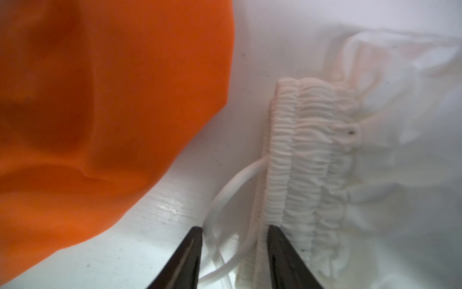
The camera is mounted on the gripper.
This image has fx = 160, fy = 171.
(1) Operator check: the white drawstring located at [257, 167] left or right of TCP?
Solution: right
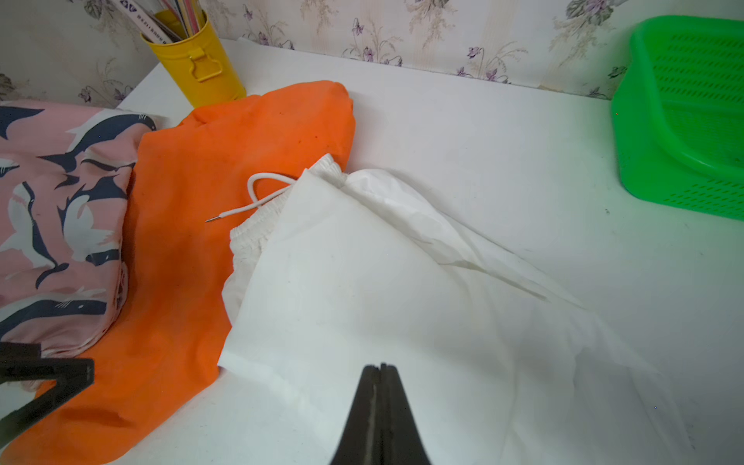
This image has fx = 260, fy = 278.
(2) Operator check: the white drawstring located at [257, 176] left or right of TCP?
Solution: left
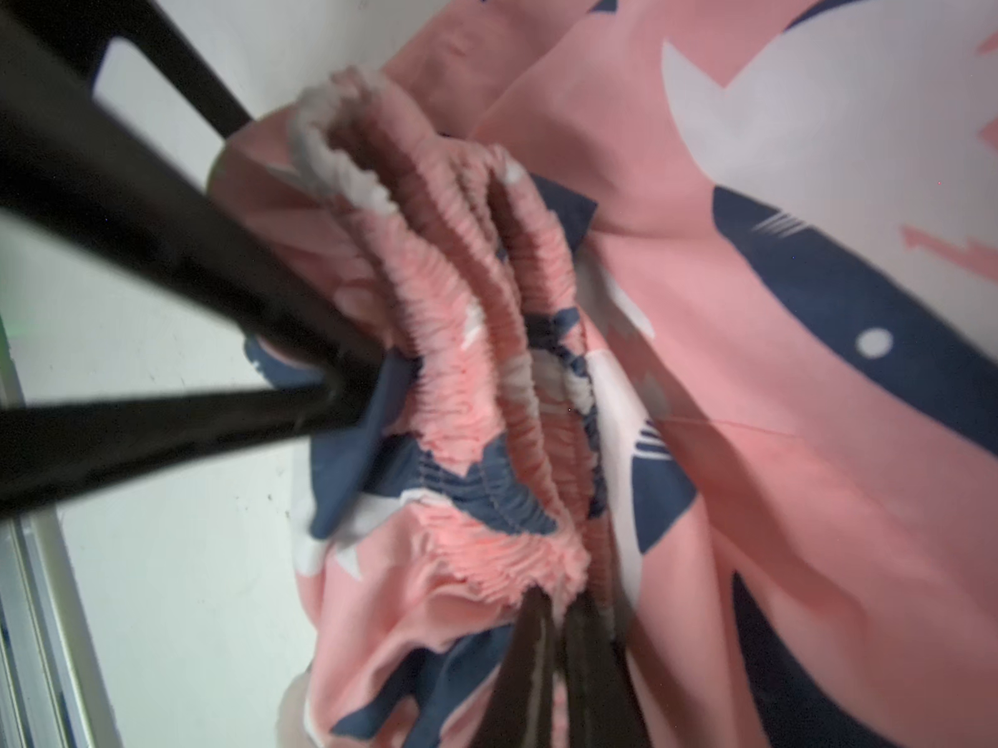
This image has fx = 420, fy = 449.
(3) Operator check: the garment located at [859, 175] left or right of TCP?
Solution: right
